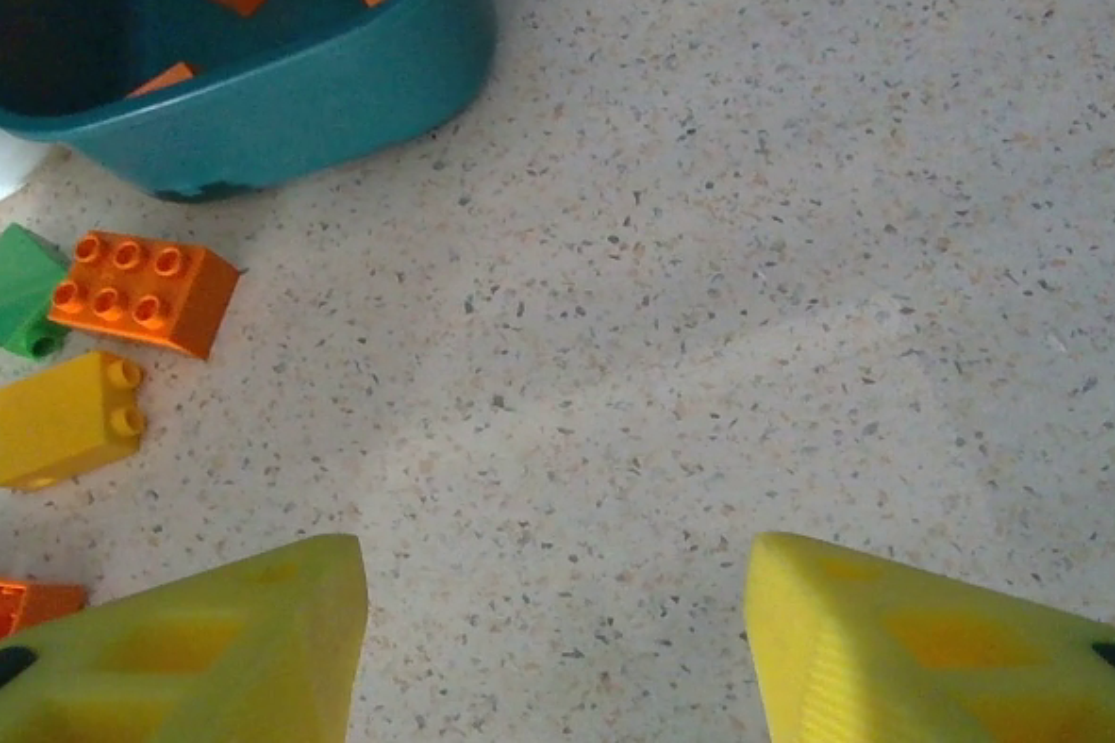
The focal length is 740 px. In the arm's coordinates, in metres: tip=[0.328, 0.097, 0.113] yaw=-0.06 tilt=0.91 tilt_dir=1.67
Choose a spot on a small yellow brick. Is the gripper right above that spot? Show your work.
Small yellow brick: pixel (68, 421)
Where the gripper would land: (635, 603)
Gap right in the picture ~ -0.164 m
Gap up in the picture ~ 0.051 m
Picture right, in the arm's axes = (cos(yaw), sin(yaw)) = (cos(-0.06), sin(-0.06)) = (0.998, -0.060)
Picture up, in the arm's axes = (-sin(yaw), cos(yaw)) = (0.060, 0.998)
Move = gap right * picture right + gap up * picture up = -0.164 * (0.998, -0.060) + 0.051 * (0.060, 0.998) = (-0.161, 0.061) m
Target = tip + move = (0.328, 0.097) + (-0.161, 0.061) = (0.167, 0.158) m
Distance to move = sqrt((-0.161)**2 + 0.061**2) = 0.172 m
Lined up (within 0.02 m)? 0.172 >= 0.02, so no
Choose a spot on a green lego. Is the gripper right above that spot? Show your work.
Green lego: pixel (4, 291)
Where the gripper would land: (635, 603)
Gap right in the picture ~ -0.201 m
Gap up in the picture ~ 0.097 m
Picture right, in the arm's axes = (cos(yaw), sin(yaw)) = (cos(-0.06), sin(-0.06)) = (0.998, -0.060)
Picture up, in the arm's axes = (-sin(yaw), cos(yaw)) = (0.060, 0.998)
Move = gap right * picture right + gap up * picture up = -0.201 * (0.998, -0.060) + 0.097 * (0.060, 0.998) = (-0.195, 0.109) m
Target = tip + move = (0.328, 0.097) + (-0.195, 0.109) = (0.133, 0.206) m
Distance to move = sqrt((-0.195)**2 + 0.109**2) = 0.223 m
Lined up (within 0.02 m)? 0.223 >= 0.02, so no
